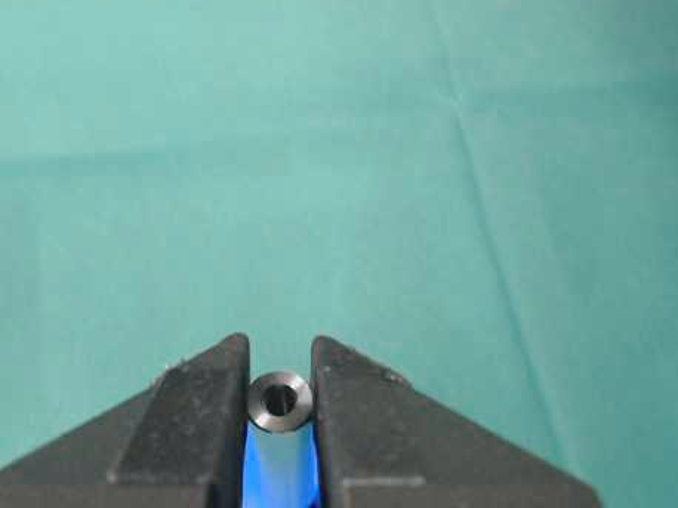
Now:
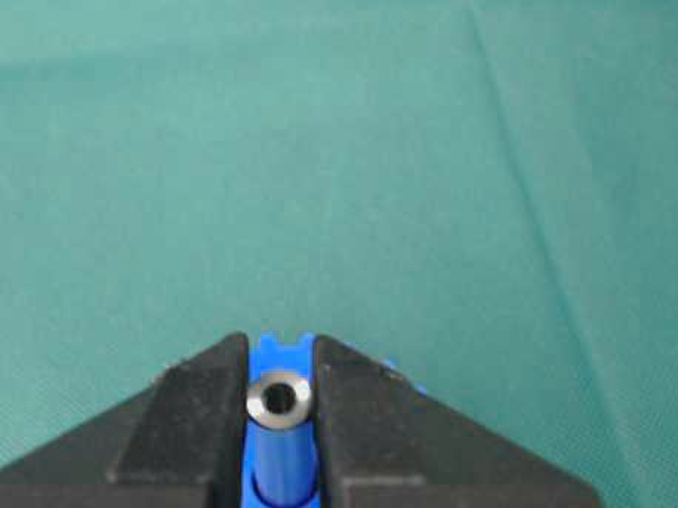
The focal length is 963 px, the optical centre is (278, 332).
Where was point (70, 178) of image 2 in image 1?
[120, 254]
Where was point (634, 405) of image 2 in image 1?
[586, 452]
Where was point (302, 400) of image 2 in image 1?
moved
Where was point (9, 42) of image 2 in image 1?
[69, 137]
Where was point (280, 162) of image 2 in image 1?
[296, 244]
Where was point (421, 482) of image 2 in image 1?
on the gripper
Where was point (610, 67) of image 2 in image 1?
[574, 168]
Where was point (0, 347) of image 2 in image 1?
[62, 395]
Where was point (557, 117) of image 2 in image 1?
[528, 210]
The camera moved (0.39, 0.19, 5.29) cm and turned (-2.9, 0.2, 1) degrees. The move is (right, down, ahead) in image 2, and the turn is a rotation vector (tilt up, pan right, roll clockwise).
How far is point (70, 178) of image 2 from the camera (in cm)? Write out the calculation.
Same point in image 1: (120, 254)
Lens distortion: small
Corrected for the turn = (120, 254) rotated by (2.9, -0.2, -1) degrees = (114, 207)
Shift in x = 114 − 70 = 44 px
Pixels from centre = 114 − 278 = -164 px
Depth = (focal length × move right − pixels from centre × move ahead) ÷ shift = (963 × 0.39 − (-164) × 5.29) ÷ 44 = (375.57 − (-867.56)) ÷ 44 = 1243.13 ÷ 44 = 28.3 cm
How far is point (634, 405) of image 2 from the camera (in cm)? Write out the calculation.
Same point in image 1: (586, 452)
Lens distortion: small
Corrected for the turn = (586, 452) rotated by (2.9, -0.2, -1) degrees = (582, 397)
Shift in x = 582 − 634 = -52 px
Pixels from centre = 582 − 278 = 304 px
Depth = (focal length × move right − pixels from centre × move ahead) ÷ shift = (963 × 0.39 − 304 × 5.29) ÷ (-52) = (375.57 − 1608.16) ÷ (-52) = -1232.59 ÷ (-52) = 23.7 cm
